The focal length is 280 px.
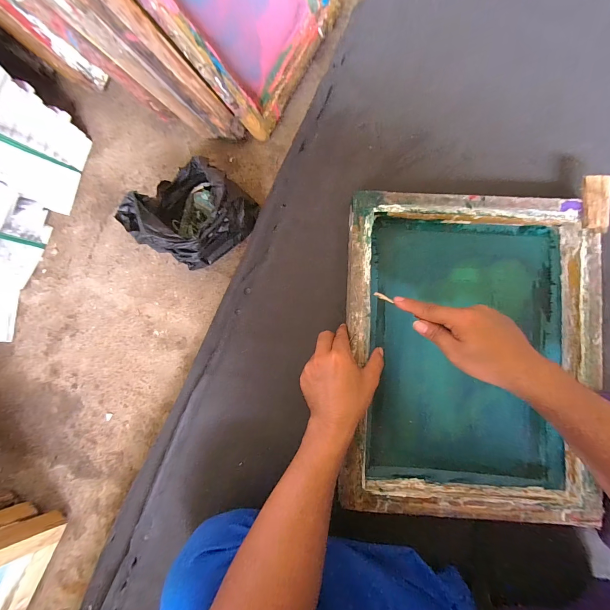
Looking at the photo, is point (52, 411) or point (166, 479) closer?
point (166, 479)

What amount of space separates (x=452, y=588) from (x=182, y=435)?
44.3 cm

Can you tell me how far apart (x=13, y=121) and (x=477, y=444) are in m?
0.86

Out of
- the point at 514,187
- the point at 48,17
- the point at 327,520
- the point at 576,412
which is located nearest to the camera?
the point at 576,412

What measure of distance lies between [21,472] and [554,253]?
0.98 meters

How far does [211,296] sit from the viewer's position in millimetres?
525

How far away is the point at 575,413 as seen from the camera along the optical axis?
0.27 metres

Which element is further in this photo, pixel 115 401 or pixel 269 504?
pixel 115 401

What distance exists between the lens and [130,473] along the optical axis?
50.2 cm

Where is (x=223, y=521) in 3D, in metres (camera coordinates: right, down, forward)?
(-0.106, 0.282, 0.369)

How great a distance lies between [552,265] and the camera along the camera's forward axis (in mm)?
441

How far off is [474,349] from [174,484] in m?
0.47

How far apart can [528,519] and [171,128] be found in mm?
865

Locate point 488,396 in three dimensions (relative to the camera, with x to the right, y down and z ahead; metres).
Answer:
(0.285, 0.141, 0.438)

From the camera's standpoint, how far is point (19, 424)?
0.52 meters

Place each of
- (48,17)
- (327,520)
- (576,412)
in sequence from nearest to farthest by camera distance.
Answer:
(576,412) → (327,520) → (48,17)

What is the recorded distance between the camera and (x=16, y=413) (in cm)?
52.5

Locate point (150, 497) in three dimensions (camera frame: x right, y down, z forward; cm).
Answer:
(-23.5, 29.3, 43.0)

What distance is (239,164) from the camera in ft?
1.76

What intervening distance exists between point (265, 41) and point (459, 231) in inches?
18.26

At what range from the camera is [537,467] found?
42.3 centimetres

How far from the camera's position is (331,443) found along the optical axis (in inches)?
13.45

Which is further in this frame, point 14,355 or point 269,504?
point 14,355
